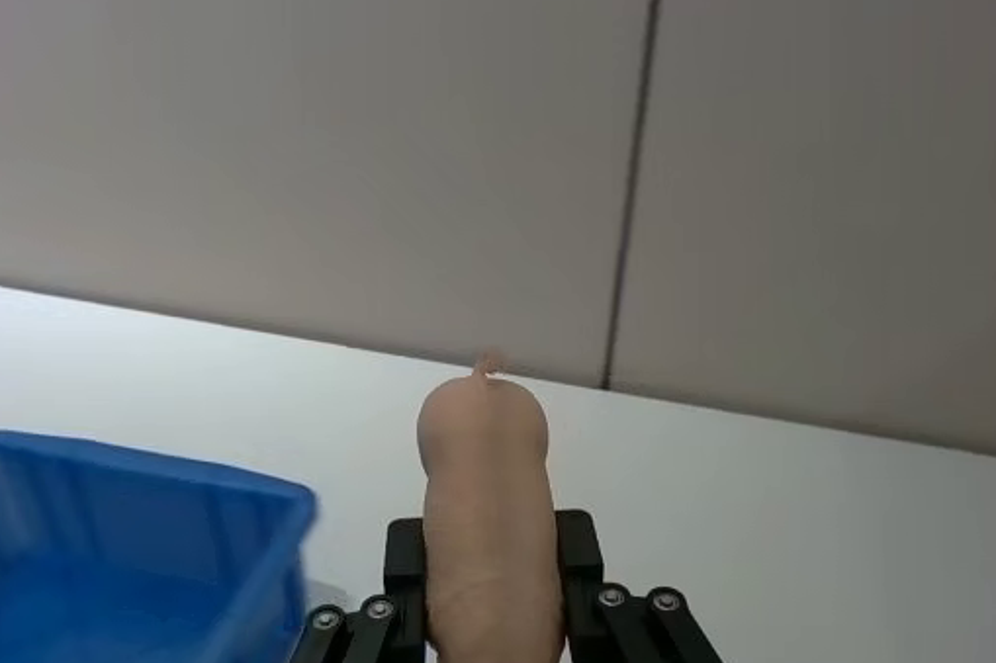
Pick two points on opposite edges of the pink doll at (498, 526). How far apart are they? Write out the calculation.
Physical size ≈ 2.7 cm
Edges: (425, 532), (554, 523)
Apparent size = √((554 - 425)² + (532 - 523)²) = 129 px
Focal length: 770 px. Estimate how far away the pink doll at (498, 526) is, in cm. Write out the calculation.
Depth = focal length · physical size / apparent size = 770 · 2.7 / 129 = 16.1 cm
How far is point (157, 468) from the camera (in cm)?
35.6
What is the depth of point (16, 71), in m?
0.570
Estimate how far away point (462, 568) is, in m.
0.155
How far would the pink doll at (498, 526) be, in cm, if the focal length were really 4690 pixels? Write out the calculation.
Depth = focal length · physical size / apparent size = 4690 · 2.7 / 129 = 98.2 cm
